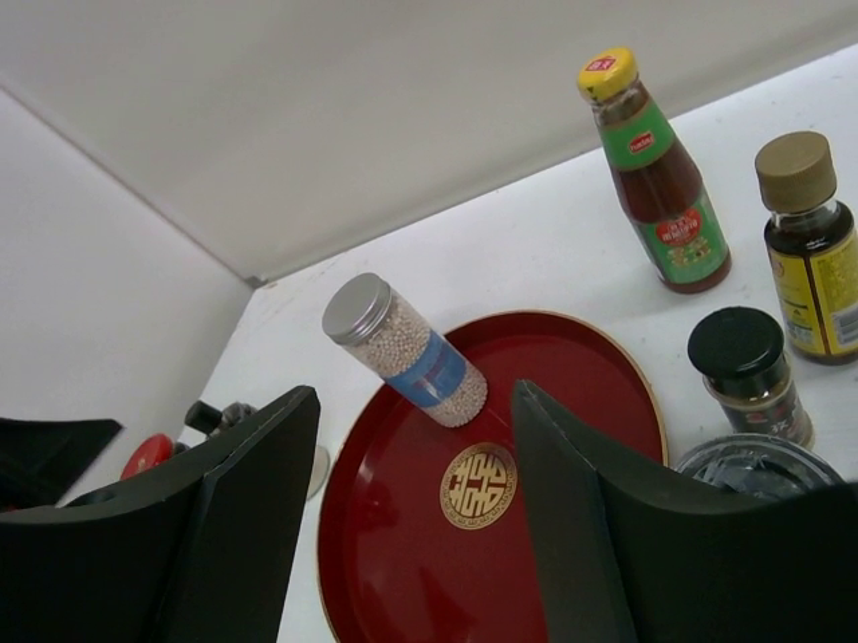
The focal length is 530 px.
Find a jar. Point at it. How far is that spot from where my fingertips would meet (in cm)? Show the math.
Where the fingertips would meet: at (413, 394), depth ≈ 14.9 cm
Jar: at (368, 318), depth ≈ 36.8 cm
Ahead = object depth - fingertip depth = 36.8 - 14.9 = 21.9 cm
Right of the fingertips ≈ -3.9 cm
Down from the fingertips ≈ -2.5 cm
Distance = sqrt(ahead^2 + right^2 + down^2) = sqrt(21.9^2 + (-3.9)^2 + (-2.5)^2) = 22.4 cm
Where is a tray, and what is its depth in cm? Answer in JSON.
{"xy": [426, 559], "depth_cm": 39.9}
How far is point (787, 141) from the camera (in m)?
0.237
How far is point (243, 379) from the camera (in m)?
0.771
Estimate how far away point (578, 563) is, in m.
0.084
